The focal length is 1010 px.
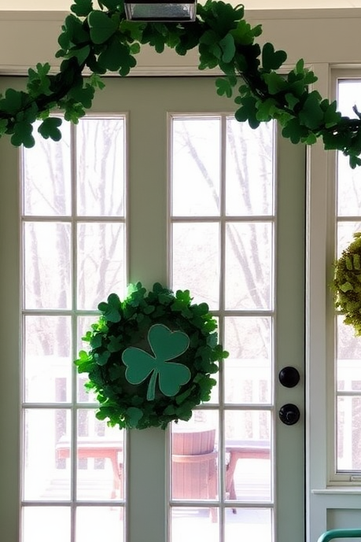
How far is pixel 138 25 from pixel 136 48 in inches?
2.9

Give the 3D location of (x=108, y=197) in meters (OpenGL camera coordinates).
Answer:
(-0.29, 0.30, -4.10)

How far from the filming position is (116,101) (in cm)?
410

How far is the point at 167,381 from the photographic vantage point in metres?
3.92

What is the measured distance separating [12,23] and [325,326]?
5.64 ft

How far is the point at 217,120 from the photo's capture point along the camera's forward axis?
4.12 metres

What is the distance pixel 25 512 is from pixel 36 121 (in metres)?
1.58

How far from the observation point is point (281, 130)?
374 cm

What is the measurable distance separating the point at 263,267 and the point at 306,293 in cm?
20

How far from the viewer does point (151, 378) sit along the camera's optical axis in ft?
12.9

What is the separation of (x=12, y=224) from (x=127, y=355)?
709 millimetres

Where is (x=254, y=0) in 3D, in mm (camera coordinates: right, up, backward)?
(289, 1061, -4028)

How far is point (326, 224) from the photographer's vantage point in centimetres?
403

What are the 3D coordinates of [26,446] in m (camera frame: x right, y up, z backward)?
(-0.63, -0.71, -4.06)

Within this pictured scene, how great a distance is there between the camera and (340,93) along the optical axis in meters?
4.14

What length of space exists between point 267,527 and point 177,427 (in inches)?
21.4

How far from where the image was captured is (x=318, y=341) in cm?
402

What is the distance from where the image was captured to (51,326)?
4.08 metres
